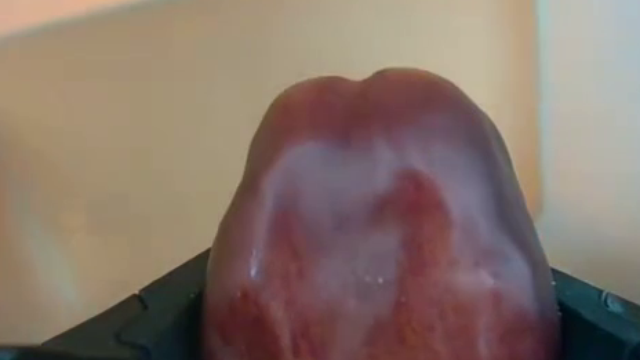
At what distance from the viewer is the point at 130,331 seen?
0.060 meters

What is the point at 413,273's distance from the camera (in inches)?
2.61

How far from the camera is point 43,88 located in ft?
0.448

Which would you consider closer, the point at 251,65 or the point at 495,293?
the point at 495,293

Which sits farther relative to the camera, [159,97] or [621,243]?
[621,243]

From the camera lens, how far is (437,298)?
2.57 inches

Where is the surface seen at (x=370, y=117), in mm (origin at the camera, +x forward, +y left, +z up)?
(75, -8, 11)

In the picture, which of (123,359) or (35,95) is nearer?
(123,359)

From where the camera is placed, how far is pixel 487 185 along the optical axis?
74 millimetres

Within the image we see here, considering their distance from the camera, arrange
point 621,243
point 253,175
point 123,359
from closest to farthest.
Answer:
1. point 123,359
2. point 253,175
3. point 621,243

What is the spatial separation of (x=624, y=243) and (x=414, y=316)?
0.591 ft

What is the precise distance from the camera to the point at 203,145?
15.0 cm

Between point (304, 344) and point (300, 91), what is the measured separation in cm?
4.4

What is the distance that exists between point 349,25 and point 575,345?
0.110m

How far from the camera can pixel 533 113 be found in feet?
0.546

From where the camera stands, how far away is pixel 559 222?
18.9 cm

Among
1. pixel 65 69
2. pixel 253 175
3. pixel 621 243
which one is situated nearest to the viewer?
pixel 253 175

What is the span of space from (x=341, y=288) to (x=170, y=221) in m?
0.109

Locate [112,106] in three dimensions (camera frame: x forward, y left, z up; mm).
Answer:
(141, 68, 24)

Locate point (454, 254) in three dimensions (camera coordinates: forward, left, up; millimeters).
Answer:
(67, -20, -11)

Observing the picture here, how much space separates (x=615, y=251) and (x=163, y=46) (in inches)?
8.13

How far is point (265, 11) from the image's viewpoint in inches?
5.39
